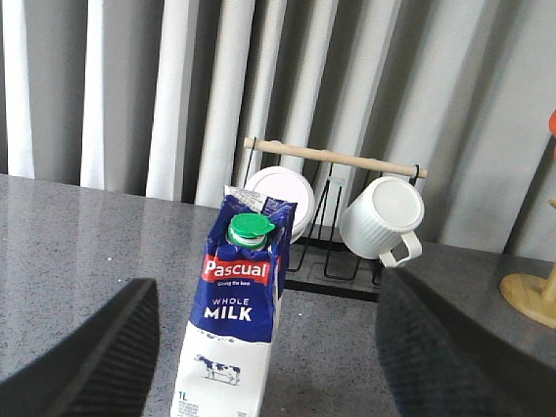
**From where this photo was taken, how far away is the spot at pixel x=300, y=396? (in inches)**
19.2 in

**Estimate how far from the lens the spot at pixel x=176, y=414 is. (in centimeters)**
42.8 cm

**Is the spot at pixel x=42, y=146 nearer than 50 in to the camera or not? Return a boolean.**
true

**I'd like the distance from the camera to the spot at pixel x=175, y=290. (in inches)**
23.6 in

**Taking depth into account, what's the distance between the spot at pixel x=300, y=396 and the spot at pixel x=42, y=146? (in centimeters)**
56.8 cm

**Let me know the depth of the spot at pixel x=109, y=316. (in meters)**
0.094 m

